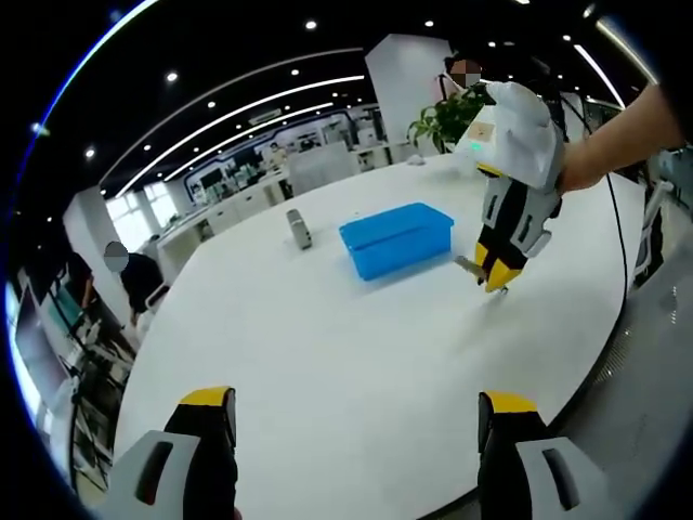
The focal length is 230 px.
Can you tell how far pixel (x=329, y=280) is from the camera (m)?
0.378
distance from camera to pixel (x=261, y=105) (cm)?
340.2
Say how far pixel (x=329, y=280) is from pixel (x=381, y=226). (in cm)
14.2
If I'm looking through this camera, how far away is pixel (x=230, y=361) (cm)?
28.1
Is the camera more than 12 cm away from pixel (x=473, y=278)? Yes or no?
Yes.
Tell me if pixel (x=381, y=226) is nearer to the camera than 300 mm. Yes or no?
No.
